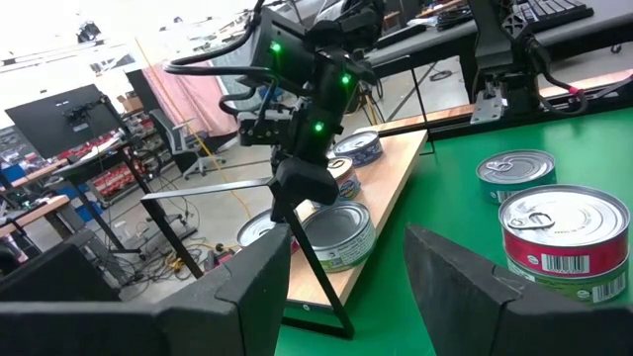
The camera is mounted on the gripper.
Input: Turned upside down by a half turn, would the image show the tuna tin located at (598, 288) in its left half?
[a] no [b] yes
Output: b
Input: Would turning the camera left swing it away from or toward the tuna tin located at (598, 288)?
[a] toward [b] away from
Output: b
